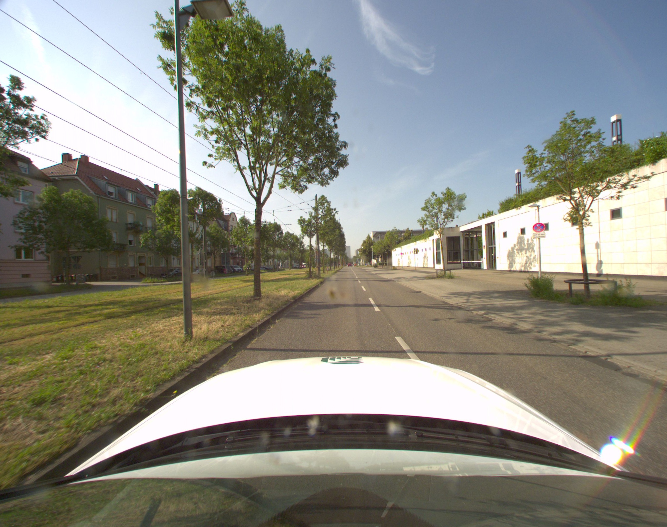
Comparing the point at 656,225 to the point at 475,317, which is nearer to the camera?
the point at 475,317

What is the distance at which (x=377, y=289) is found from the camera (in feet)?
46.1

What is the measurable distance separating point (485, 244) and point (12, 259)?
5004cm

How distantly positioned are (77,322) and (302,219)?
16.7 metres

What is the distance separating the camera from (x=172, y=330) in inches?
206

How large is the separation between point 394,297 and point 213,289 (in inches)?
416

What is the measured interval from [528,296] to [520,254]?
15022 mm

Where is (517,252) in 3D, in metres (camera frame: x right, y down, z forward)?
(15.72, -0.79, 21.88)

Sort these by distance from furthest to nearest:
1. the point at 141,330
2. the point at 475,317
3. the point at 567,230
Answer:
the point at 567,230 → the point at 475,317 → the point at 141,330

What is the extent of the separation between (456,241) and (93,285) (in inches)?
1912

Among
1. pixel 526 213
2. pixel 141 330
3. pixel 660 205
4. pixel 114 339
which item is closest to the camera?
pixel 114 339

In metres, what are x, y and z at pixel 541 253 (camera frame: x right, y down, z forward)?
(15.63, -0.69, 19.19)

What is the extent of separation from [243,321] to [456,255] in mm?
32110

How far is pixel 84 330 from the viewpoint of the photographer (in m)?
5.51

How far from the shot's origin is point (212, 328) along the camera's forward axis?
5.21 m

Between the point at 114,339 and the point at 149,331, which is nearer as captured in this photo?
the point at 114,339

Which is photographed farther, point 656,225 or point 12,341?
point 656,225

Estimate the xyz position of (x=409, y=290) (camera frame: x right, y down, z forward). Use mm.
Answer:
(3857, 1530, 13487)

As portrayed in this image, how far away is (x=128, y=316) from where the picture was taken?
699 centimetres

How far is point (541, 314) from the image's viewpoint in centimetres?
671

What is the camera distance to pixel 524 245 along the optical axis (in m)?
20.9

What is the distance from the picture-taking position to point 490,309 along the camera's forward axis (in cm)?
757

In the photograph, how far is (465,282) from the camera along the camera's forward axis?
15.8 meters
